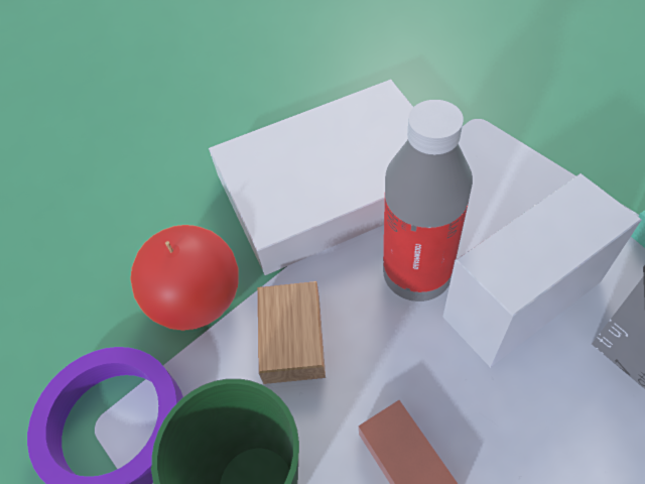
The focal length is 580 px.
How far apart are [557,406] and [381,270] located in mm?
159

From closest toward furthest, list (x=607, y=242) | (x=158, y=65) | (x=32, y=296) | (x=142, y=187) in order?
(x=607, y=242), (x=32, y=296), (x=142, y=187), (x=158, y=65)

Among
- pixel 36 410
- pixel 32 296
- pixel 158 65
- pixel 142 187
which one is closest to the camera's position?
pixel 36 410

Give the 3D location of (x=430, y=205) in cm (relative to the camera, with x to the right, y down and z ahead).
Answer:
(6.5, -2.2, 34.5)

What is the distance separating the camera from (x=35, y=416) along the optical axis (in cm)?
39.0

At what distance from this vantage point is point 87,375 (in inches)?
16.18

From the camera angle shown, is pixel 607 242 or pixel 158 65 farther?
pixel 158 65

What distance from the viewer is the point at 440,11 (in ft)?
2.098

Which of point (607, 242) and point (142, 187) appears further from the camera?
point (142, 187)

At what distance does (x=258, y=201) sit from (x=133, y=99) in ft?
0.754

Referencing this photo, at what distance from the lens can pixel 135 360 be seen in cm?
40.7

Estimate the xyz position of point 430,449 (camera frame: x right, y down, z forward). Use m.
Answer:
(0.068, 0.130, 0.362)

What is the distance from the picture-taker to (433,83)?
1.893ft

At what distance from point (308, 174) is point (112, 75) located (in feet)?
0.953

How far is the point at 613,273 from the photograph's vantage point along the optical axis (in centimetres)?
44.3

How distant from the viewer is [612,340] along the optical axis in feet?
1.282

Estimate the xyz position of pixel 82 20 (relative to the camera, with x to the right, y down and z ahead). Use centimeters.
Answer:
(-28.4, -26.1, 68.1)

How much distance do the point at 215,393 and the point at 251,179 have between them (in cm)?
20.3

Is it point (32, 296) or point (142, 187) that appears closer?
point (32, 296)

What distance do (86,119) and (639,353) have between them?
1.745ft

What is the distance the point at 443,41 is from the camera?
0.611 meters

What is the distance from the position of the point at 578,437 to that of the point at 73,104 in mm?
553

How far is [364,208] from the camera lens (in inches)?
17.81
